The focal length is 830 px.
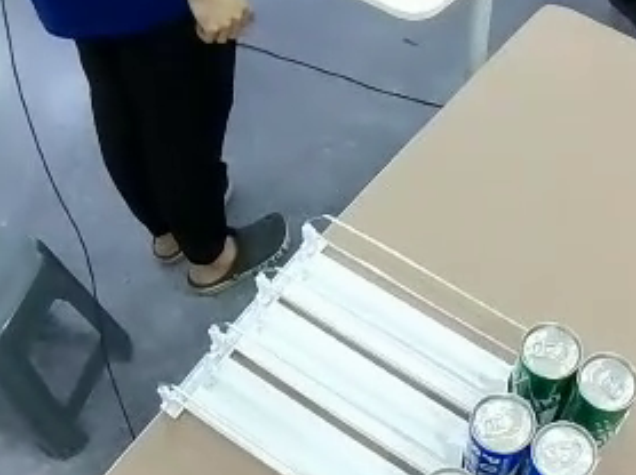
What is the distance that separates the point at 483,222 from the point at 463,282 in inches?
3.13

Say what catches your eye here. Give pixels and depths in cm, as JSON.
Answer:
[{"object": "grey stool", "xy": [12, 339], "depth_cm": 144.7}, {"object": "dispenser", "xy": [332, 377], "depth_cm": 79.0}]

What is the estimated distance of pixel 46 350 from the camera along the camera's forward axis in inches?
73.44

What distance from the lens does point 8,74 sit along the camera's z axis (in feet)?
7.955

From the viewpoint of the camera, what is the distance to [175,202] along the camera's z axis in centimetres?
163.0

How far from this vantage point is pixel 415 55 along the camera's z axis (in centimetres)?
227.6

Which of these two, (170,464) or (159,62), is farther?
(159,62)

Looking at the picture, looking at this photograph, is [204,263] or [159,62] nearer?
[159,62]

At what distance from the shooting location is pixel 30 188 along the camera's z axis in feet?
7.100

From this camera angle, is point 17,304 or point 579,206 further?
point 17,304

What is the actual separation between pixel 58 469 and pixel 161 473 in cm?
107.5

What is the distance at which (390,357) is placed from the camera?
0.796 m

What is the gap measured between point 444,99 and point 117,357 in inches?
42.46

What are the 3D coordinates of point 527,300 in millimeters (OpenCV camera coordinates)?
(214, 63, 822)

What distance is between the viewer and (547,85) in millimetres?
991

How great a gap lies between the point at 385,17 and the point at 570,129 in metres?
1.531

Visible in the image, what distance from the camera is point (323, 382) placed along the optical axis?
0.789 metres

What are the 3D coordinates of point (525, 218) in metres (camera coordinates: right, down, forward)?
(0.225, -0.024, 0.880)
